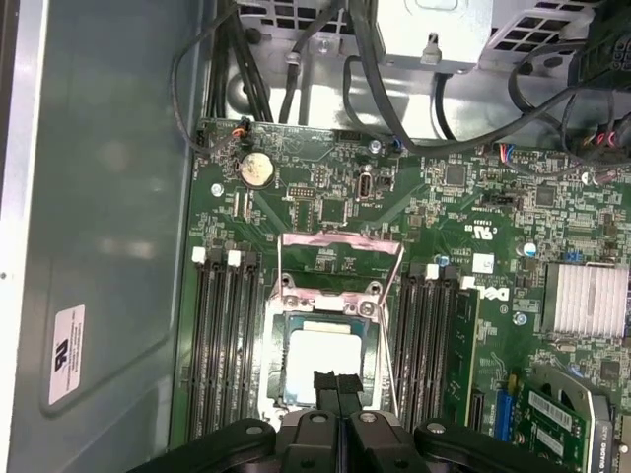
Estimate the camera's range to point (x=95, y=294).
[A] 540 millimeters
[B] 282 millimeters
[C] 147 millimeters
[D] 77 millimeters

C

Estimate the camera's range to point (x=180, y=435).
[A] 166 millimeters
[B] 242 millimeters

B

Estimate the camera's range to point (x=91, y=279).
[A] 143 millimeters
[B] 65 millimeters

A

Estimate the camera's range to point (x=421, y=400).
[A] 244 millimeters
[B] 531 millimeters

A

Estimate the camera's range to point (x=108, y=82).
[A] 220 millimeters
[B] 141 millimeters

B

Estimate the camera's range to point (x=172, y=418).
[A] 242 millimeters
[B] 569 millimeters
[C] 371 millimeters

A

